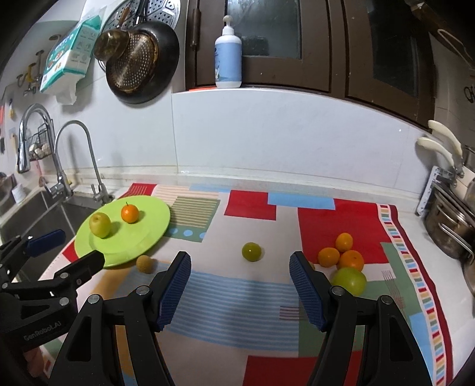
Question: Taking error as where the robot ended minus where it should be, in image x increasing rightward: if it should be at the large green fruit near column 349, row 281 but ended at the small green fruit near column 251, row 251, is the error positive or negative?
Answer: Negative.

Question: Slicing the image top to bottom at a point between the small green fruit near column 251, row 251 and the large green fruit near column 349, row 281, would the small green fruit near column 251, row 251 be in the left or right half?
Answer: Left.

